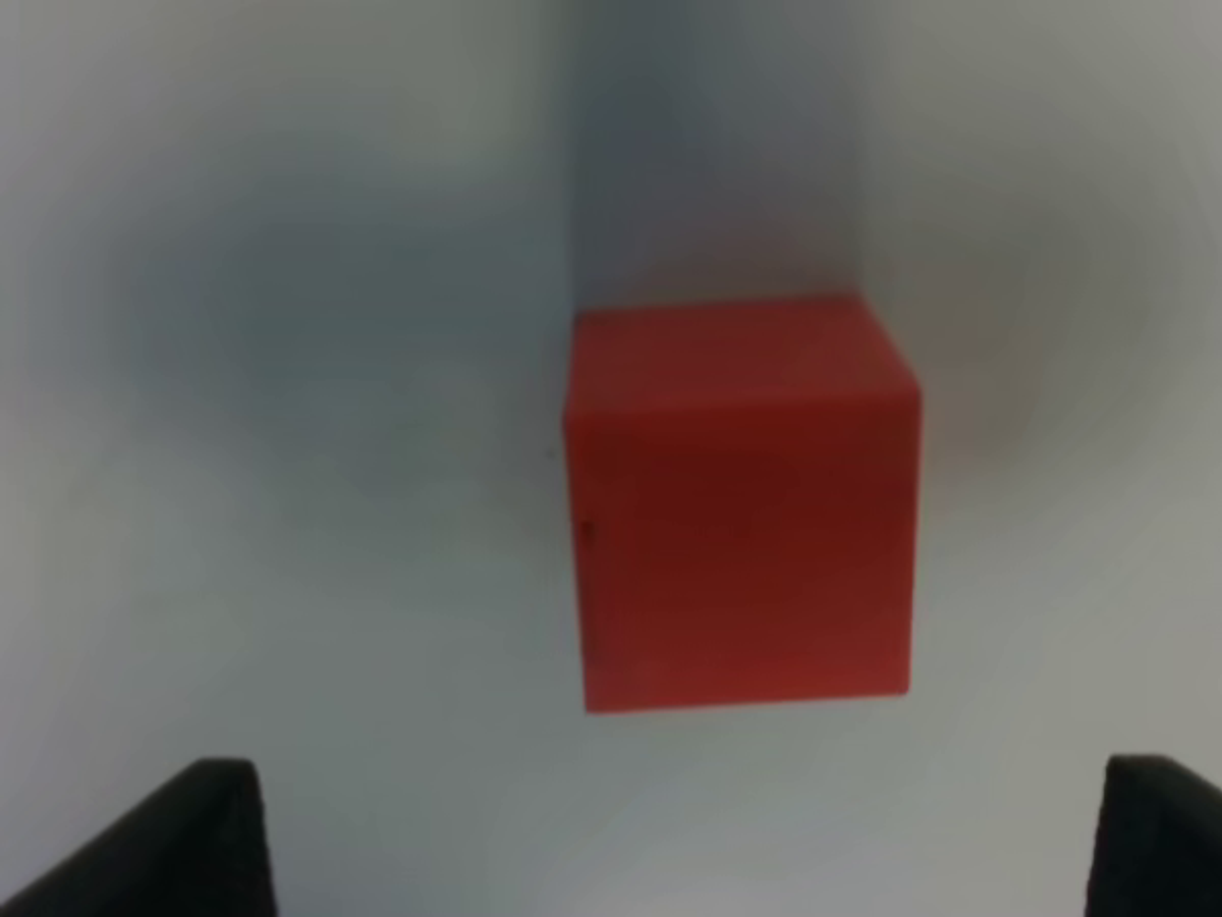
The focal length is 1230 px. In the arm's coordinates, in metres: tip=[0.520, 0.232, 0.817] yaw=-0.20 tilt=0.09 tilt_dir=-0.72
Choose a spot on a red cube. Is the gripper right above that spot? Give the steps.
Red cube: pixel (744, 433)
Going straight down, the gripper lands at: (670, 636)
Error right in the image ≈ 0.009 m
Error up in the image ≈ 0.026 m
Image right, in the arm's axes = (cos(yaw), sin(yaw)) = (cos(-0.20), sin(-0.20)) = (0.980, -0.199)
Image up, in the arm's axes = (-sin(yaw), cos(yaw)) = (0.199, 0.980)
Move = error right × image right + error up × image up = 0.009 × (0.980, -0.199) + 0.026 × (0.199, 0.980) = (0.014, 0.024) m
Target = tip + move = (0.520, 0.232) + (0.014, 0.024) = (0.534, 0.256) m
Length of the move = √(0.014² + 0.024²) = 0.028 m
Lined up (within 0.02 m)? 0.028 ≥ 0.02, so no
